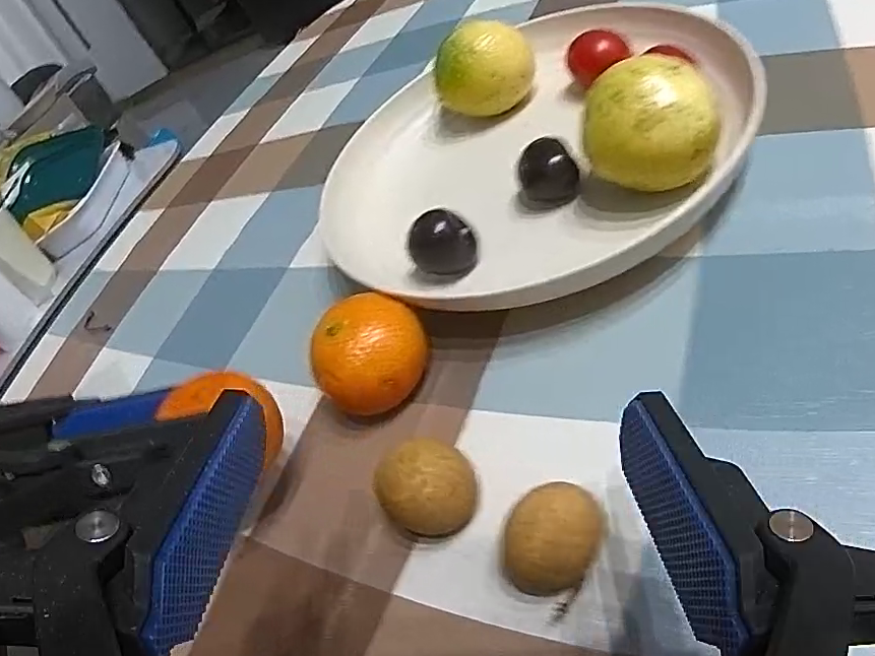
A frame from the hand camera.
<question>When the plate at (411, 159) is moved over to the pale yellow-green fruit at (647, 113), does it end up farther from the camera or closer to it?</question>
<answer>closer</answer>
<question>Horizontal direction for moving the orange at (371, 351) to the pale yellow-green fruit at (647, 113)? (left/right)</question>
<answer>right</answer>
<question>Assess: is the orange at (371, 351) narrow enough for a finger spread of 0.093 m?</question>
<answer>Yes</answer>
